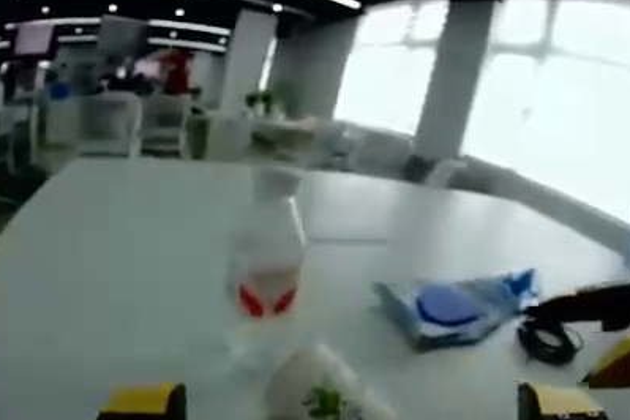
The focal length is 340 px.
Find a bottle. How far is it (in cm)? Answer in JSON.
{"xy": [267, 240], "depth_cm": 23.5}
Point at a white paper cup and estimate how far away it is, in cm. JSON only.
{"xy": [316, 397], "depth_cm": 20.3}
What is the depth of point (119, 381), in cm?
21.3
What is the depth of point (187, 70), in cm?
462.0
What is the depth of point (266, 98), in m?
3.13
